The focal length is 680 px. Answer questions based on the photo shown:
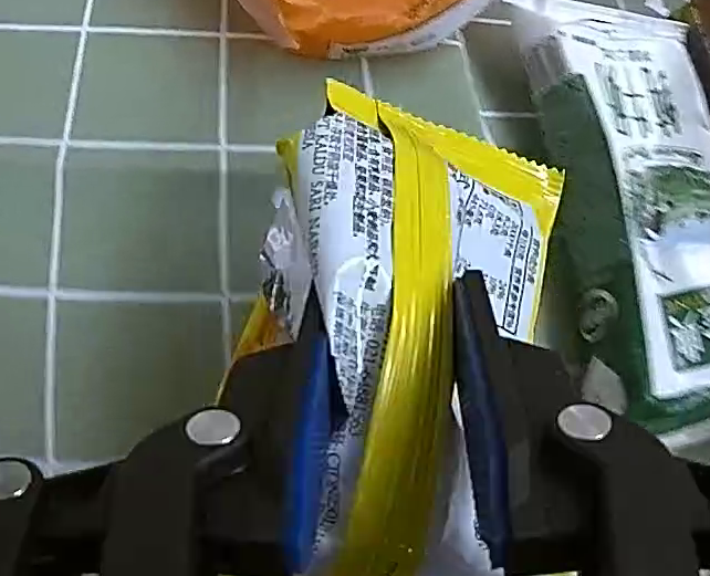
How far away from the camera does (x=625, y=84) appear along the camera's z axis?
0.217 metres

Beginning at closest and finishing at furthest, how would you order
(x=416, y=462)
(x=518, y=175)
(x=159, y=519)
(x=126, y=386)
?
(x=159, y=519) → (x=416, y=462) → (x=518, y=175) → (x=126, y=386)

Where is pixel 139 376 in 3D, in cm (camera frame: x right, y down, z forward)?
(-5.7, 2.5, 17.6)

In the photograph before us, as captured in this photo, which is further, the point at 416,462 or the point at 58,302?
the point at 58,302

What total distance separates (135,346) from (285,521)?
0.384 ft

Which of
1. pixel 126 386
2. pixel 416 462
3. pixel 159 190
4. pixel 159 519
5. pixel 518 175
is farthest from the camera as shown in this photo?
pixel 159 190

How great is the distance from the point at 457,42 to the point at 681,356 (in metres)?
0.141

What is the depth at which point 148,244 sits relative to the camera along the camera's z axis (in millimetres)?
189

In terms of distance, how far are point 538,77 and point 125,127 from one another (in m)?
0.140

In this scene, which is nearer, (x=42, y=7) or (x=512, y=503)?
(x=512, y=503)

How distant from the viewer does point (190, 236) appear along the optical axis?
0.193 m

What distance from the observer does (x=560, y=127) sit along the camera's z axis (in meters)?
0.215

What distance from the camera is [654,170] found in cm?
20.8

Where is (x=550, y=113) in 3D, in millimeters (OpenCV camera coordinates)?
(66, -58, 218)

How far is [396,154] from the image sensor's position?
126mm

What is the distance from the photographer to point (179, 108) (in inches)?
8.08

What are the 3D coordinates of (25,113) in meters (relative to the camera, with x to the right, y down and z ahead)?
(-0.105, -0.050, 0.192)

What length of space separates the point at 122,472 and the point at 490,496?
0.139 ft

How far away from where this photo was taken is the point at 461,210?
0.133 metres

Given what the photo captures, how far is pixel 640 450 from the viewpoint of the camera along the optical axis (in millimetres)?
75

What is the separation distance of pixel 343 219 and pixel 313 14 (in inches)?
4.22

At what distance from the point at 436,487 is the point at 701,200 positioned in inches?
5.98

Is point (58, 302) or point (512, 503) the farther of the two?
point (58, 302)
